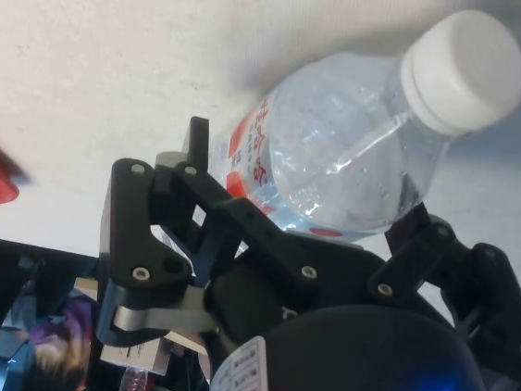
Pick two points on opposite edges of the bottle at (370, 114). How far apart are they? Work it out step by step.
Actual span ≈ 5.8 cm
Edge pixels: (322, 59), (430, 182)
Apparent span = sqrt((430 - 322)^2 + (182 - 59)^2) = 164 px
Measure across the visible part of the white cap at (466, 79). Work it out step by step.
Actual span ≈ 3.1 cm
Edge pixels: (439, 24), (489, 125)
Apparent span = sqrt((489 - 439)^2 + (125 - 24)^2) = 113 px
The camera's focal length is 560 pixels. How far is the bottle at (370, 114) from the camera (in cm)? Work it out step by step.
Distance from the camera = focal length * actual span / apparent span = 560 * 5.8 / 164 = 19.8 cm
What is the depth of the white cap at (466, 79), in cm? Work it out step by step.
Distance from the camera = focal length * actual span / apparent span = 560 * 3.1 / 113 = 15.4 cm
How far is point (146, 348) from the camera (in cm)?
148.3
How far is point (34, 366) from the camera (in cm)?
275.4
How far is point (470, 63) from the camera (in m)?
0.153
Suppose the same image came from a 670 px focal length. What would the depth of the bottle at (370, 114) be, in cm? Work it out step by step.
Distance from the camera = focal length * actual span / apparent span = 670 * 5.8 / 164 = 23.7 cm
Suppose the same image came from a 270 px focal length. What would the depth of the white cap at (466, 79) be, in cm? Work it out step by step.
Distance from the camera = focal length * actual span / apparent span = 270 * 3.1 / 113 = 7.4 cm
